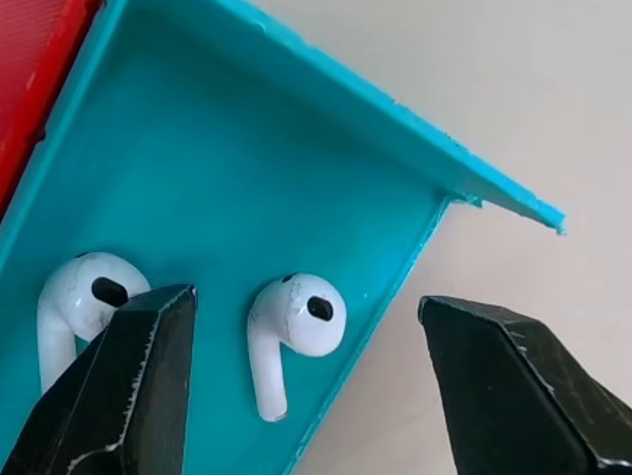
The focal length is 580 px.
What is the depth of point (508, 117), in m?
0.120
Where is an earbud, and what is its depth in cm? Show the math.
Location: (297, 312)
Edge pixels: (253, 377), (327, 283)
Size in pixels = sqrt((327 - 253)^2 + (377 - 283)^2) = 120 px
Physical size: about 2.4 cm
Distance = focal length * physical size / size in pixels = 580 * 2.4 / 120 = 11.6 cm
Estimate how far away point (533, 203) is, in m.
0.077
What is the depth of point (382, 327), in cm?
12.6
